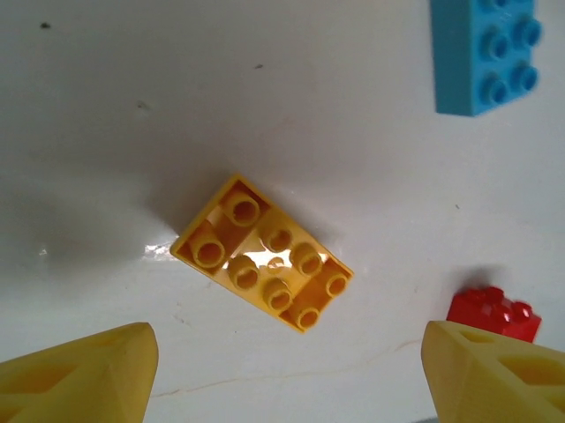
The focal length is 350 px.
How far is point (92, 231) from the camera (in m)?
0.110
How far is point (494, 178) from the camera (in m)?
0.178
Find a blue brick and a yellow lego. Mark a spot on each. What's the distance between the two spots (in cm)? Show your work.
Blue brick: at (485, 39), depth ≈ 12.1 cm
Yellow lego: at (242, 241), depth ≈ 11.1 cm
Gap across the image ≈ 11.0 cm
Depth gap = 12.1 - 11.1 = 1.0 cm
Straight-line distance = √(gap across the image² + depth gap²) = √(11.0² + 1.0²) = 11.0 cm
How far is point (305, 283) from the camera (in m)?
0.127
